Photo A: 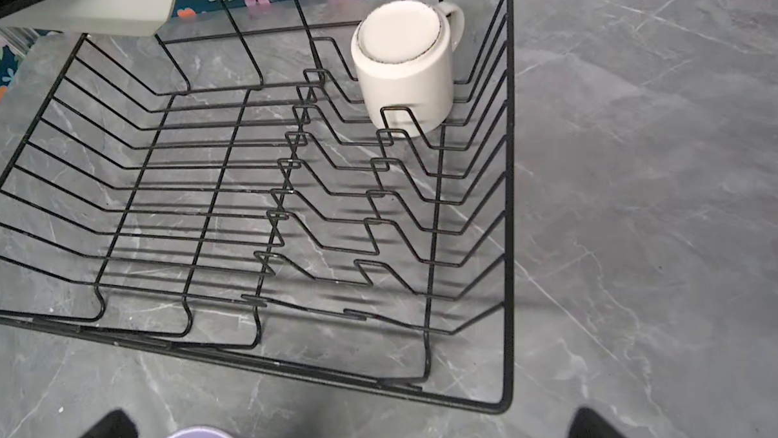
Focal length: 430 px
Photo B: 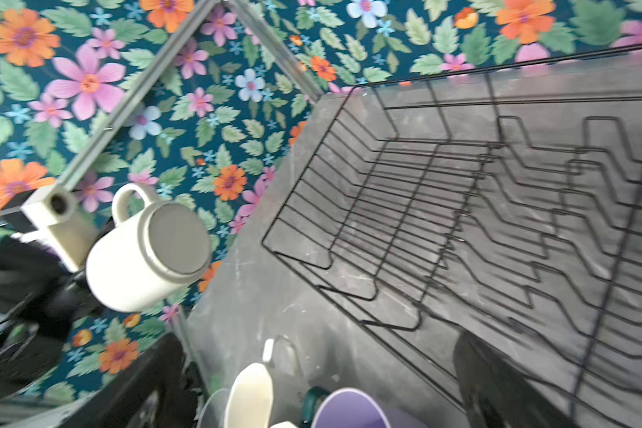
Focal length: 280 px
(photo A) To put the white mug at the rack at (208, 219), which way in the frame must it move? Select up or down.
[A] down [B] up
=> A
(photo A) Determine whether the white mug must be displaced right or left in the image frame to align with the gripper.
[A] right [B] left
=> B
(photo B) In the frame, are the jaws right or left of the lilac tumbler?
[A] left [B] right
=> A
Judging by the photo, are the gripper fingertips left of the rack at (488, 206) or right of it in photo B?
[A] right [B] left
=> B
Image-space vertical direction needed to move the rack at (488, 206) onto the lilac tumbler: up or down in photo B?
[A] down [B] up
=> A
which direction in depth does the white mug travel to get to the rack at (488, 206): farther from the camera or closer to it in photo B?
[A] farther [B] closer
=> A
